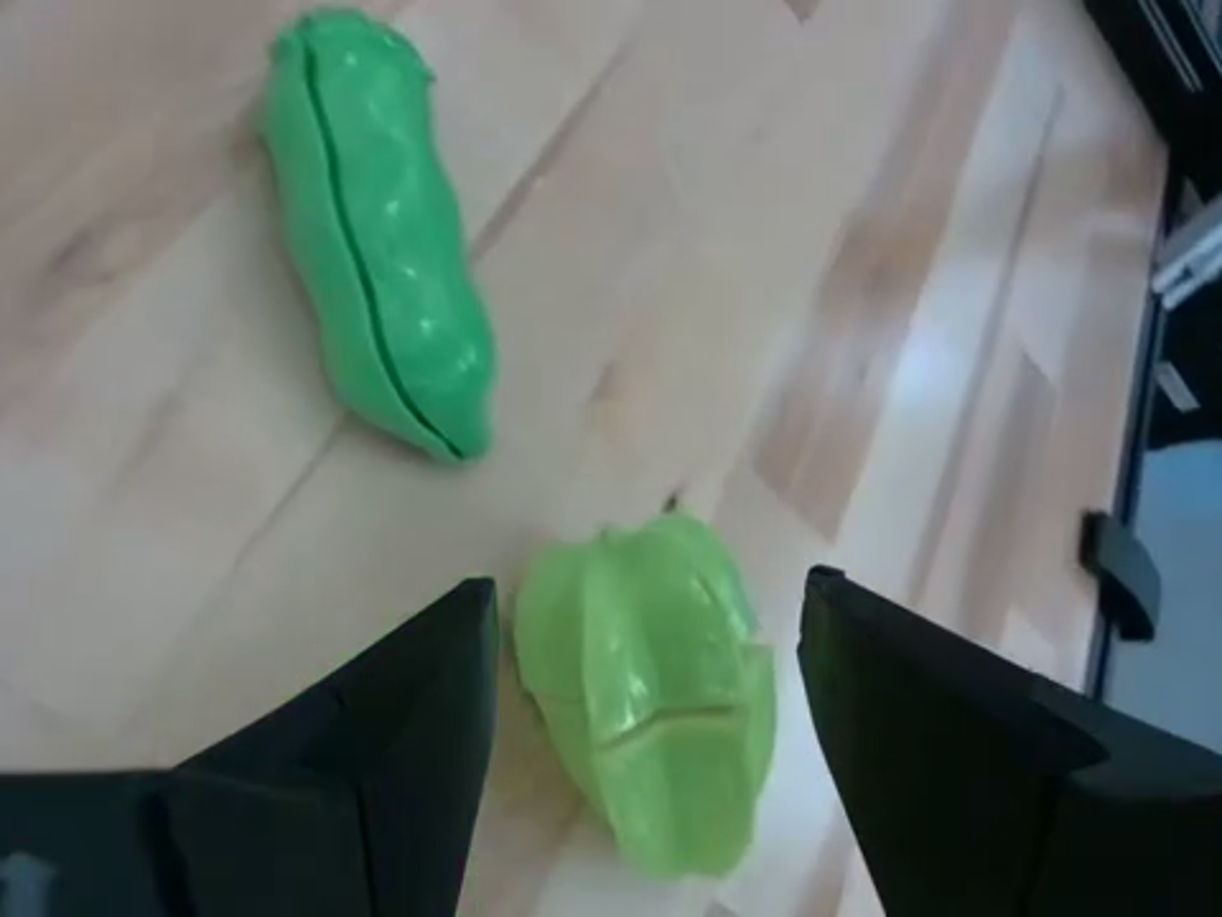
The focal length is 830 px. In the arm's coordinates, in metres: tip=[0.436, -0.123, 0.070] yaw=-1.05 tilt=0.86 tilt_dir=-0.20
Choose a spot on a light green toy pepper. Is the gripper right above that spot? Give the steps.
Light green toy pepper: pixel (647, 666)
Going straight down, the gripper lands at: (408, 634)
Error right in the image: about 0.029 m
Error up in the image: about -0.006 m
Image right, in the arm's axes = (cos(yaw), sin(yaw)) = (cos(-1.05), sin(-1.05)) = (0.498, -0.867)
Image up, in the arm's axes = (-sin(yaw), cos(yaw)) = (0.867, 0.498)
Move = error right * image right + error up * image up = 0.029 * (0.498, -0.867) + (-0.006) * (0.867, 0.498) = (0.009, -0.028) m
Target = tip + move = (0.436, -0.123) + (0.009, -0.028) = (0.445, -0.151) m
Distance to move = sqrt(0.009^2 + (-0.028)^2) = 0.029 m
Lined up (within 0.02 m)? 0.029 >= 0.02, so no
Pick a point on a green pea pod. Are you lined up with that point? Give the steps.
Green pea pod: pixel (365, 189)
Going straight down, the gripper lands at: (408, 634)
Error right in the image: about -0.027 m
Error up in the image: about 0.076 m
Image right, in the arm's axes = (cos(yaw), sin(yaw)) = (cos(-1.05), sin(-1.05)) = (0.498, -0.867)
Image up, in the arm's axes = (-sin(yaw), cos(yaw)) = (0.867, 0.498)
Move = error right * image right + error up * image up = -0.027 * (0.498, -0.867) + 0.076 * (0.867, 0.498) = (0.052, 0.061) m
Target = tip + move = (0.436, -0.123) + (0.052, 0.061) = (0.488, -0.062) m
Distance to move = sqrt(0.052^2 + 0.061^2) = 0.080 m
Lined up (within 0.02 m)? 0.080 >= 0.02, so no
